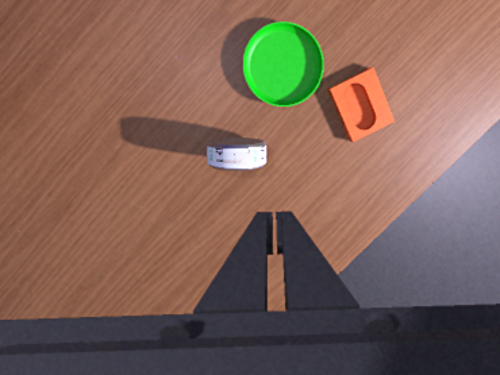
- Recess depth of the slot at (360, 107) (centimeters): 1.2
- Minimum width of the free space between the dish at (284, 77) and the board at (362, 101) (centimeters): 1.9
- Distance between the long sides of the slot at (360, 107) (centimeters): 3.7
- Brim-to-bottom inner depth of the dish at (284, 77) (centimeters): 1.4
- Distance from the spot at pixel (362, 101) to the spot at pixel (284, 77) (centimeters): 13.1
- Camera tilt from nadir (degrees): 17
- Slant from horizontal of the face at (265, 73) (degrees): 0
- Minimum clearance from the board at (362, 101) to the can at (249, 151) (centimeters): 12.6
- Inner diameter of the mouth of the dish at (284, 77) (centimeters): 11.5
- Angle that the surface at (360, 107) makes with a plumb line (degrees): 89
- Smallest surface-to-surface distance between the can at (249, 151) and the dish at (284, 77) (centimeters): 5.5
